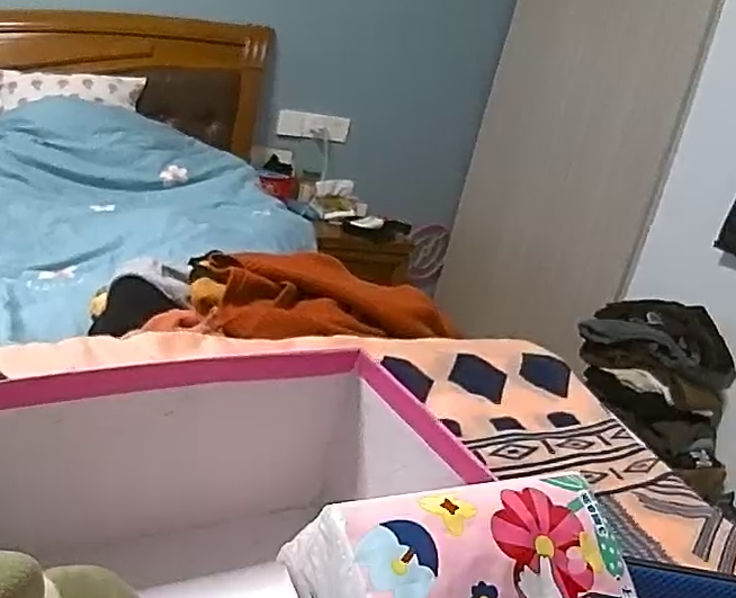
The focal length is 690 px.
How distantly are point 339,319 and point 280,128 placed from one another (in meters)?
1.558

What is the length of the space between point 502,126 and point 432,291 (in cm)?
67.6

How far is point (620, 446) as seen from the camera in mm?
533

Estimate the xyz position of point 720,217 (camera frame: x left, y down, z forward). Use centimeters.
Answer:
(-85.0, -23.9, 155.9)

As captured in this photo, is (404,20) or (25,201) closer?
(25,201)

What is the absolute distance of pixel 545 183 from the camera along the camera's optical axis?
212.4 centimetres

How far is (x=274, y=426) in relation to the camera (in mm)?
342

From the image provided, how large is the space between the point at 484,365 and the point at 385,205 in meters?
1.836

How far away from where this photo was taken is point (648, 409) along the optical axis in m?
1.473

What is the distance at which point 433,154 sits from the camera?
241.9cm

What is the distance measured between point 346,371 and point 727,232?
1423 mm

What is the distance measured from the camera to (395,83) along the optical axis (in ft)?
7.402

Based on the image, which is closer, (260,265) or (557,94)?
(260,265)

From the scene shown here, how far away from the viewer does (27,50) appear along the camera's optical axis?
169.0 cm

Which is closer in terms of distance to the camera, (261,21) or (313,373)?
(313,373)

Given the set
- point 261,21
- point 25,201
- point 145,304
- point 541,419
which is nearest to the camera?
point 541,419

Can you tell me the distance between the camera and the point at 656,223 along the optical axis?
1739 millimetres

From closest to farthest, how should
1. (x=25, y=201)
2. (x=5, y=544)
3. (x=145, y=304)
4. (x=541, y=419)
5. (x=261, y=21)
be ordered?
1. (x=5, y=544)
2. (x=541, y=419)
3. (x=145, y=304)
4. (x=25, y=201)
5. (x=261, y=21)

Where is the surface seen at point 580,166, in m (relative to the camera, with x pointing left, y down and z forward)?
(-0.614, -0.418, 1.998)

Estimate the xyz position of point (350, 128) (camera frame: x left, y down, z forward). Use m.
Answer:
(0.066, -0.565, 2.254)

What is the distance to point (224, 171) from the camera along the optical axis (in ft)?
5.365

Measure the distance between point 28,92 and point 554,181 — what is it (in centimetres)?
152.7

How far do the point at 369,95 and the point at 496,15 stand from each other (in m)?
0.550
